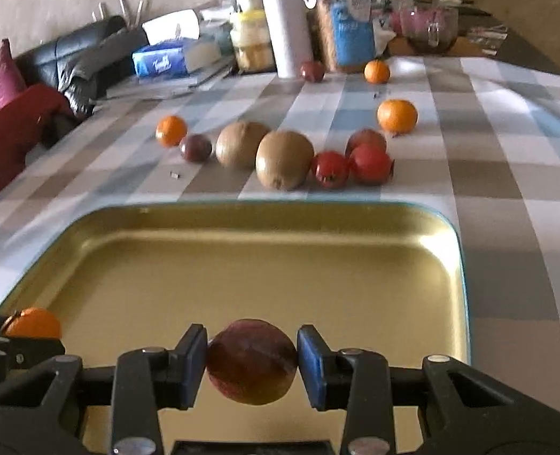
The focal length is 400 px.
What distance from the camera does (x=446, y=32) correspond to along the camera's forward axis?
528mm

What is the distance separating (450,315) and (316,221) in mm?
115

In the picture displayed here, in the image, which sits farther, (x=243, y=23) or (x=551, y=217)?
(x=243, y=23)

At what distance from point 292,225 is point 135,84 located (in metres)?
0.62

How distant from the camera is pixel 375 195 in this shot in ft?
1.08

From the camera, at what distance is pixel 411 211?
0.26m

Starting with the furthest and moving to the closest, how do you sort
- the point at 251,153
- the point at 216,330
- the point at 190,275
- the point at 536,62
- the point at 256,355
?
the point at 536,62 > the point at 251,153 > the point at 190,275 > the point at 216,330 > the point at 256,355

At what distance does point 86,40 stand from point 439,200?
1967 mm

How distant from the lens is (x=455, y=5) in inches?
41.97

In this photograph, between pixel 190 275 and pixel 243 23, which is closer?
pixel 190 275

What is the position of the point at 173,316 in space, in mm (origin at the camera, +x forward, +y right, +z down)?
(255, -71, 59)

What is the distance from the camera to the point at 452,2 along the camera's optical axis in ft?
3.61

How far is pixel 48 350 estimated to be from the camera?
7.49 inches

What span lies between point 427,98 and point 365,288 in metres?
0.34

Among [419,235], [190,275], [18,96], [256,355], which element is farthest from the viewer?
[18,96]

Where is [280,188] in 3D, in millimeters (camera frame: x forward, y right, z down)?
(347, 1, -34)

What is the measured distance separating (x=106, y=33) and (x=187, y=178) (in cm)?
169.2

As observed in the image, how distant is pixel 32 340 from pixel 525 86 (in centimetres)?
64.3

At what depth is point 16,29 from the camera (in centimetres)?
190.7

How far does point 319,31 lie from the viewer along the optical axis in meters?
0.59

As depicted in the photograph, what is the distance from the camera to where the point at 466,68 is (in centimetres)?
54.0

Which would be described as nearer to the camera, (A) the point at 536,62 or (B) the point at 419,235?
(B) the point at 419,235

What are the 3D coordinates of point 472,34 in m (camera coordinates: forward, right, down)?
(0.752, 0.442, -0.436)
